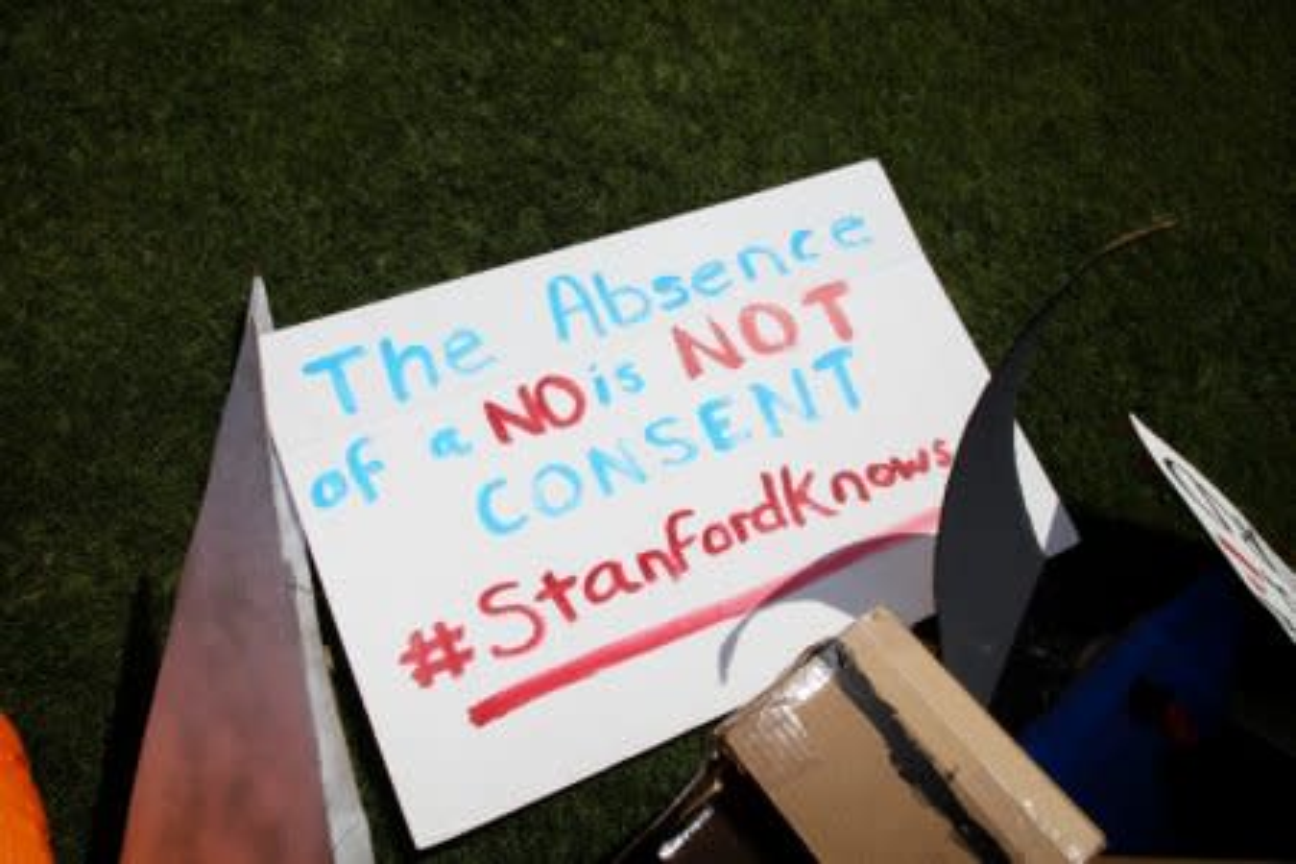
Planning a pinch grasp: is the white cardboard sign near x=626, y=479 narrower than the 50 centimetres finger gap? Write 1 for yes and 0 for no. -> 0
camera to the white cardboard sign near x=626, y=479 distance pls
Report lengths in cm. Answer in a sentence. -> The estimated depth of the white cardboard sign near x=626, y=479 from the camera is 143 centimetres.
